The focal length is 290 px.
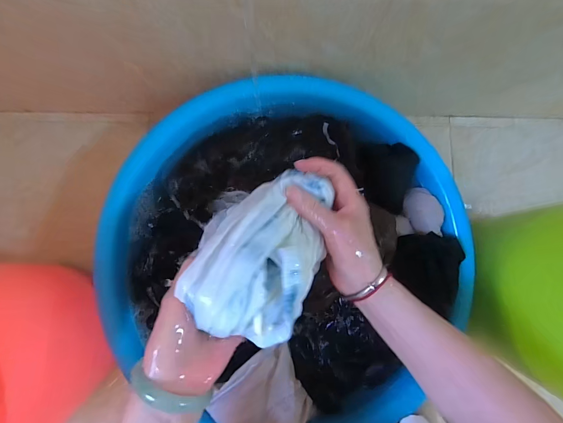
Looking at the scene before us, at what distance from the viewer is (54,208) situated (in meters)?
0.557

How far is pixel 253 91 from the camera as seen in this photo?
1.360 feet

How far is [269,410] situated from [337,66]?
45.5cm

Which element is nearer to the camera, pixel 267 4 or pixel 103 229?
pixel 267 4

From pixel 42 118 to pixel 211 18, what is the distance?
454 mm

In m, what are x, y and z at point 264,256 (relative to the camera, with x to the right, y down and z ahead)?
(-0.013, 0.035, 0.229)

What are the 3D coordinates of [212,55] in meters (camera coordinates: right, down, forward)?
(-0.093, -0.210, 0.393)

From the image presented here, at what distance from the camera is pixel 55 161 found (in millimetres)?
564

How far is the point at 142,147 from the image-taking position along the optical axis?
40.0 cm

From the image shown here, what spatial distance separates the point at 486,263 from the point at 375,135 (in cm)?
25.1

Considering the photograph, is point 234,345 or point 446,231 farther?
point 446,231

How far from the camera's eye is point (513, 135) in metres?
0.582

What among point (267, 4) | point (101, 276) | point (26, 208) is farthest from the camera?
point (26, 208)

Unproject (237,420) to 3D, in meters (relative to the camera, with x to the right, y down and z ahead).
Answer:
(-0.051, 0.247, 0.344)

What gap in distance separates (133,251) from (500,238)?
0.531 m

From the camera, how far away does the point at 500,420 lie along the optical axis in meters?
0.237

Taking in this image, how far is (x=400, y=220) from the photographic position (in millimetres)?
415

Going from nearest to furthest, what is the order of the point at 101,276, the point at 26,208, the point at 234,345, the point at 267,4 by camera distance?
the point at 234,345, the point at 267,4, the point at 101,276, the point at 26,208

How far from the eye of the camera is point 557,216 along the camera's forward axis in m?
0.357

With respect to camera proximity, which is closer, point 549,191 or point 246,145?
point 246,145

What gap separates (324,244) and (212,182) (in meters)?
0.206

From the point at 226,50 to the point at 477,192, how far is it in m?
0.536

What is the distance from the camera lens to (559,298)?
0.284m
